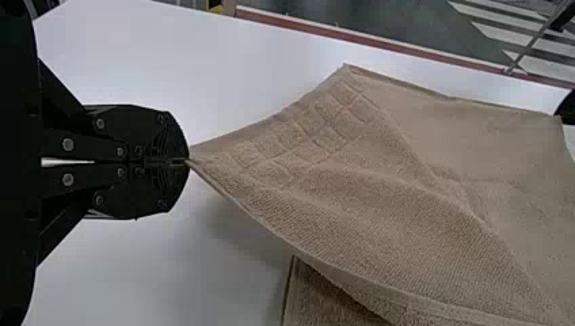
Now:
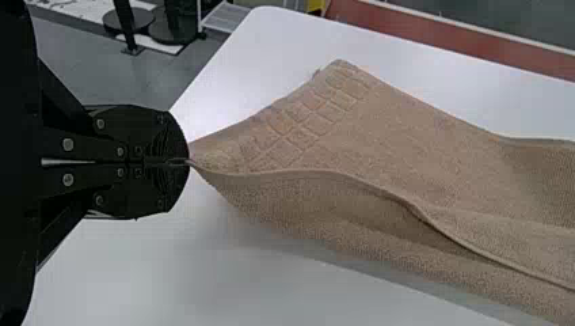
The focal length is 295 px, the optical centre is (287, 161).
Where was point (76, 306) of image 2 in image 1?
out of view
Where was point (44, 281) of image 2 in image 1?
out of view
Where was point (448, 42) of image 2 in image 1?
hidden
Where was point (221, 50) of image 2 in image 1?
hidden
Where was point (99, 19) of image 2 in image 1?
out of view
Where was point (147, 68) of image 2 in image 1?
hidden
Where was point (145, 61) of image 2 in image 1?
hidden
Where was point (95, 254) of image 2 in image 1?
out of view
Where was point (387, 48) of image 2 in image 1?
[229, 27]
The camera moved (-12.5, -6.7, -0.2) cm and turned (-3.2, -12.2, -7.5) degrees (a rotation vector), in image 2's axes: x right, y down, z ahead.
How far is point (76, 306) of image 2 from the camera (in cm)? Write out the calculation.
Same point in image 1: out of view, so can't triangulate
Estimated depth ≈ 20.0 cm
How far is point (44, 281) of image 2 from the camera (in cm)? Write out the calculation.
Same point in image 1: out of view, so can't triangulate
Estimated depth ≈ 20.7 cm
